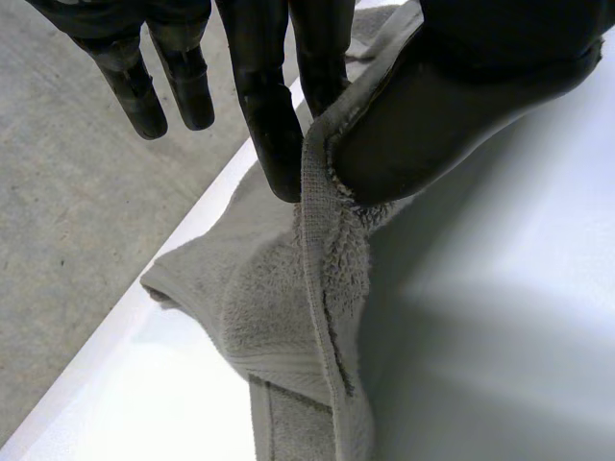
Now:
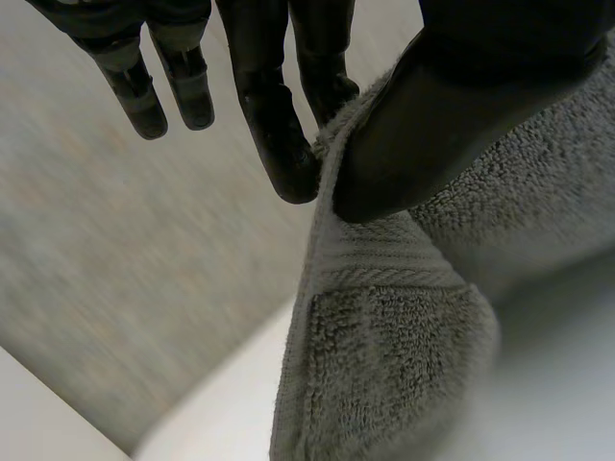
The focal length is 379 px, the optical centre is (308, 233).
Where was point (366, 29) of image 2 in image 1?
out of view
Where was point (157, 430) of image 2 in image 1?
out of view
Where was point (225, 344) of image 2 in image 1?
[44, 364]
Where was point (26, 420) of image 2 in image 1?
out of view
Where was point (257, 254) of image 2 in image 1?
[62, 251]
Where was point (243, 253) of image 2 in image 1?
[43, 252]
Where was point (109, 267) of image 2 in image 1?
out of view
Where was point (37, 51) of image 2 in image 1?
out of view
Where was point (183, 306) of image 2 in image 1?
out of view
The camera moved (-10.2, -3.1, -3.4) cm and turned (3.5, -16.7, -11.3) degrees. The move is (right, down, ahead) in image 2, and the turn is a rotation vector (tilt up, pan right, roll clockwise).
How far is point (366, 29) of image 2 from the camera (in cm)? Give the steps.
Match in image 1: out of view, so can't triangulate
Depth ≈ 72.7 cm
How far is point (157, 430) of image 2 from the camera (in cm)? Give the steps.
Match in image 1: out of view, so can't triangulate
Depth ≈ 61.9 cm
